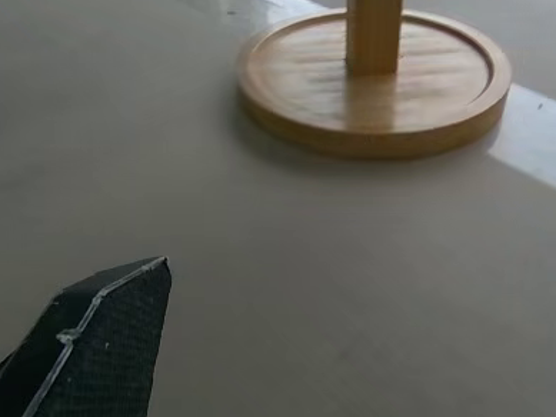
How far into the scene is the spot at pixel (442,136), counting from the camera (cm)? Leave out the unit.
23
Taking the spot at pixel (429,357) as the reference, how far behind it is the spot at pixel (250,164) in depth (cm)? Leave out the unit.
8
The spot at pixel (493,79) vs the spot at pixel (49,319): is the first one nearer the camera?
nope
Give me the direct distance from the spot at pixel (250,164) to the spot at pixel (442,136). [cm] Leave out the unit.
8
